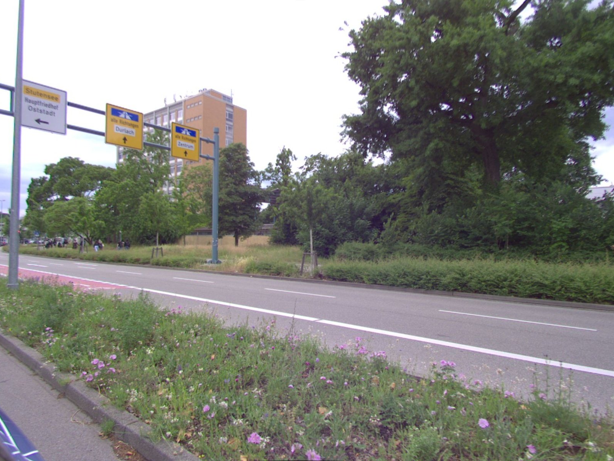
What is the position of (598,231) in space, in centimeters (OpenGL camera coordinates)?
(1145, -2, -1515)

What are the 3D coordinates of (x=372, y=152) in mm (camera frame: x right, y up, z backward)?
(4106, 4816, -24276)

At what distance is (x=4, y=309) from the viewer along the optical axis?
267 inches

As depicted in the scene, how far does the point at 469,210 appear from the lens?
19.2 m

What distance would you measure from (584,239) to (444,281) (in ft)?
25.4

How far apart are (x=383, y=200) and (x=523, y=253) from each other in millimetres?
15520

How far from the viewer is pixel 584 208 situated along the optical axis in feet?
50.8

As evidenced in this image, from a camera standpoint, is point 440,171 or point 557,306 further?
point 440,171

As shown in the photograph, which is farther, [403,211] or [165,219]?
[403,211]

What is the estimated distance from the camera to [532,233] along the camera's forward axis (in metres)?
16.4

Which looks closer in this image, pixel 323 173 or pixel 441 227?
pixel 441 227

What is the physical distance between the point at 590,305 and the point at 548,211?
9263 mm

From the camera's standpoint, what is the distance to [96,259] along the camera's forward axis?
30702 mm

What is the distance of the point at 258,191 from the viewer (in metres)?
38.3

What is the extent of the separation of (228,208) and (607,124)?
105 ft

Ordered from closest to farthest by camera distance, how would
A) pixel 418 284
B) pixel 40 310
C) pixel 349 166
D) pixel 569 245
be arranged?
1. pixel 40 310
2. pixel 418 284
3. pixel 569 245
4. pixel 349 166

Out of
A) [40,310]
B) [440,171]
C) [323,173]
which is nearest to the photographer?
[40,310]

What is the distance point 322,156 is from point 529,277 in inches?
1007

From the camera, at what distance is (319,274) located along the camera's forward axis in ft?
52.2

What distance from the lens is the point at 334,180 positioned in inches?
1369

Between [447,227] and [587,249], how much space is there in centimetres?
581

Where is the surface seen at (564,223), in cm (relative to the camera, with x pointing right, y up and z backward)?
(1028, 28, -1539)

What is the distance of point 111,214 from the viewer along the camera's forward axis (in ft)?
167
